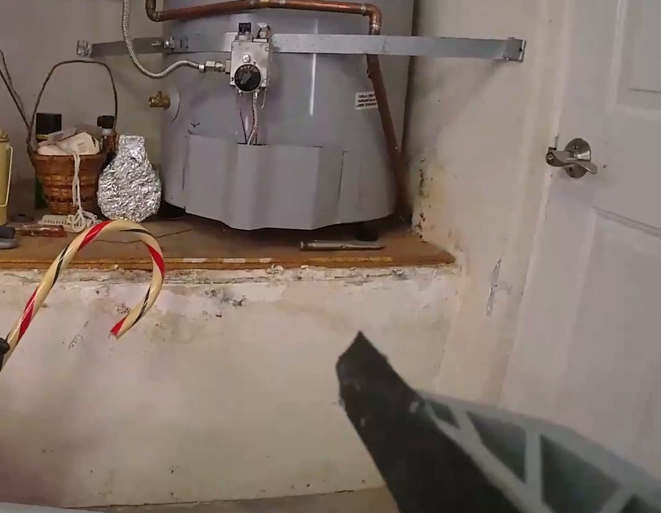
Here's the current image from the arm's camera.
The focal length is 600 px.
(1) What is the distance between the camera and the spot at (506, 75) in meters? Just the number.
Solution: 1.27
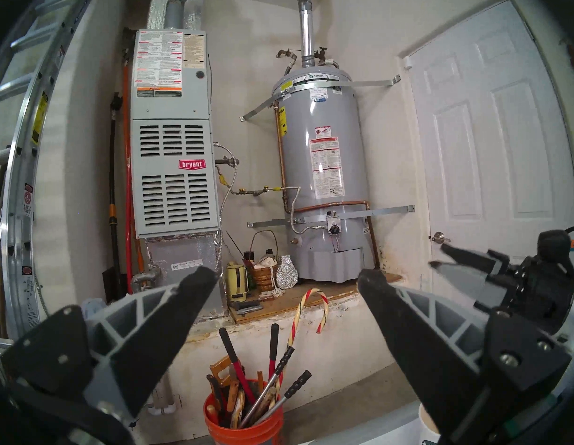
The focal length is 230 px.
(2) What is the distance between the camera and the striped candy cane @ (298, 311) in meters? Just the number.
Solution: 1.01
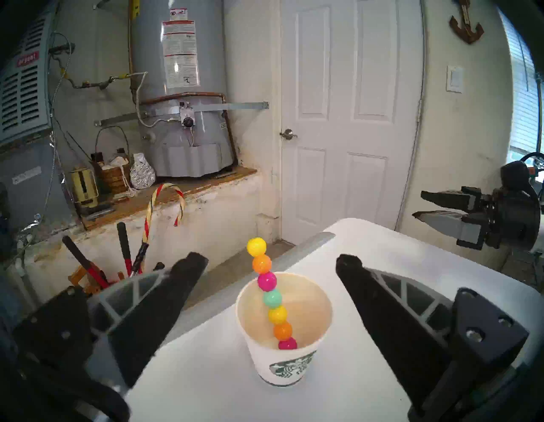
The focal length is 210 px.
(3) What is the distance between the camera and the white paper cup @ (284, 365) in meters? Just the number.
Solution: 0.14
